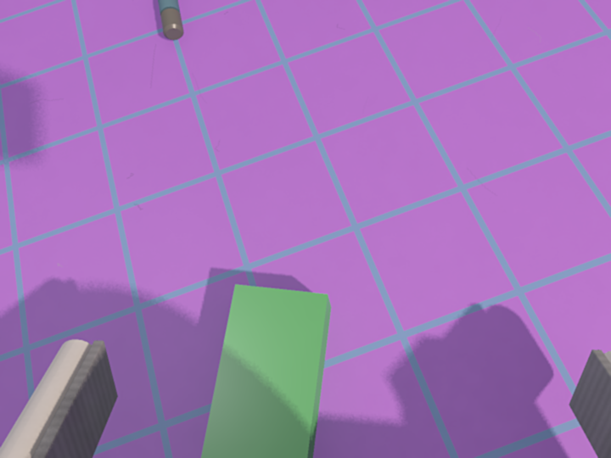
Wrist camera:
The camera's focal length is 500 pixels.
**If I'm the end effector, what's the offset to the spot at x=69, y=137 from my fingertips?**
Left 4 inches, up 1 inch, forward 3 inches.

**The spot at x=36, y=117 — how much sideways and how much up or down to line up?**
Left 4 inches, up 1 inch.

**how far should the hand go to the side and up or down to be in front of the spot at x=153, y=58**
Left 3 inches, up 2 inches.

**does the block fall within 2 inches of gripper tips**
Yes.

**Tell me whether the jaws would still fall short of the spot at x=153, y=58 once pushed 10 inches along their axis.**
No.

